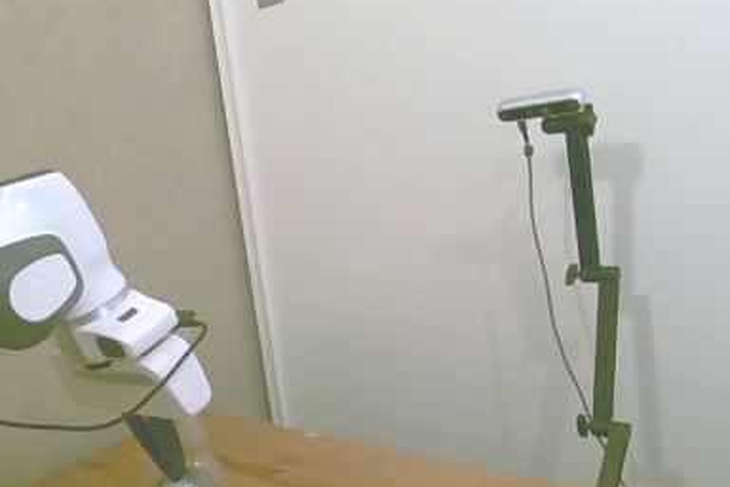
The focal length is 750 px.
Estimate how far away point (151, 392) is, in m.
0.705
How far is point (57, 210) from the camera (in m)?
0.651
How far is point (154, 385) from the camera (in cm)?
69.4
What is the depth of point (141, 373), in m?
0.702
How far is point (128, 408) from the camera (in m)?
0.747
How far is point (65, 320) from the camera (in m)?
0.685
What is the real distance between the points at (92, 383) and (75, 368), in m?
0.027
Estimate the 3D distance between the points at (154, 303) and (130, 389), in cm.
9.0
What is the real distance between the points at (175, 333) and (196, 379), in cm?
4.7
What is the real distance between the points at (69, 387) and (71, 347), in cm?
11.9
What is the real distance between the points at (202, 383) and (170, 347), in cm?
4.6
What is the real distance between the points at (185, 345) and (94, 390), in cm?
14.1
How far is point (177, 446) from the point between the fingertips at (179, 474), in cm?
3.9
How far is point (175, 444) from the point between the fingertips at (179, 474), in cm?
4.2
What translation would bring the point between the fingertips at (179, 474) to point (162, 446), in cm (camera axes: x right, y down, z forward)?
-1.1, -3.7, -3.7
